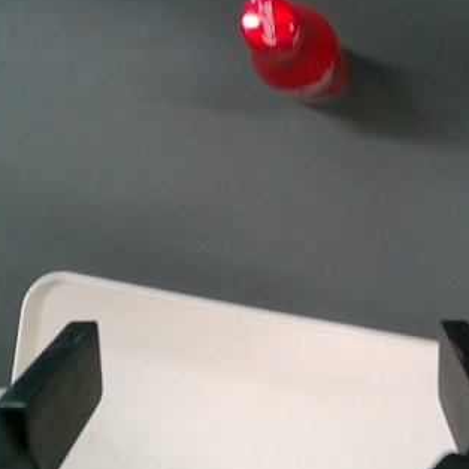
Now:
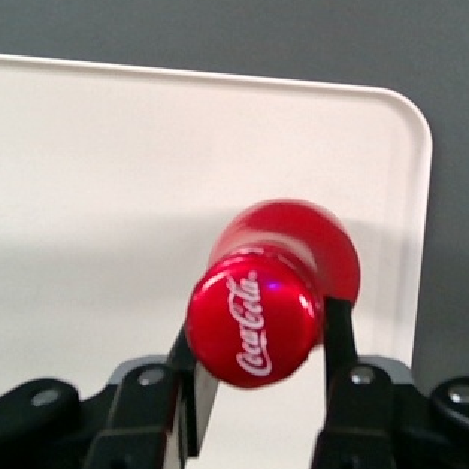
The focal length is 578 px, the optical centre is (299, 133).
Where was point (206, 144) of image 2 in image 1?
[321, 373]
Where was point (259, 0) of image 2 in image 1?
[369, 262]
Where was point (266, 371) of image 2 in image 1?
moved
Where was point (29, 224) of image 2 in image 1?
[179, 422]
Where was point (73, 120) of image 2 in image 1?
[218, 345]
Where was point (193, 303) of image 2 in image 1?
moved
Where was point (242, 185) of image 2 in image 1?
[348, 410]
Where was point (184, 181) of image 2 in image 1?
[301, 401]
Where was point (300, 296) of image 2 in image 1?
moved
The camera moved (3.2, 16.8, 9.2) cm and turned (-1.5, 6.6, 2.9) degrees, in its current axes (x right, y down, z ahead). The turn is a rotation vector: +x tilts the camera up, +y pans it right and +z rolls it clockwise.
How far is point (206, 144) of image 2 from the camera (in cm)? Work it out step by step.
Match in image 1: (321, 373)
Lens distortion: small
With the camera's turn undone = (321, 373) rotated by (1.5, -6.6, -2.9) degrees = (266, 356)
Disparity in y = 356 - 144 = 212 px
Pixels from centre = 356 - 133 = 223 px
Depth = (focal length * move down - pixels from centre * move ahead) / disparity = (578 * 16.8 - 223 * 9.2) / 212 = (9710.4 - 2051.6) / 212 = 7658.8 / 212 = 36.1 cm
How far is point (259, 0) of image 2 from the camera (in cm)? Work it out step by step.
Match in image 1: (369, 262)
Lens distortion: small
With the camera's turn undone = (369, 262) rotated by (1.5, -6.6, -2.9) degrees = (308, 243)
Disparity in y = 243 - 0 = 243 px
Pixels from centre = 243 - 133 = 110 px
Depth = (focal length * move down - pixels from centre * move ahead) / disparity = (578 * 16.8 - 110 * 9.2) / 243 = (9710.4 - 1012) / 243 = 8698.4 / 243 = 35.8 cm
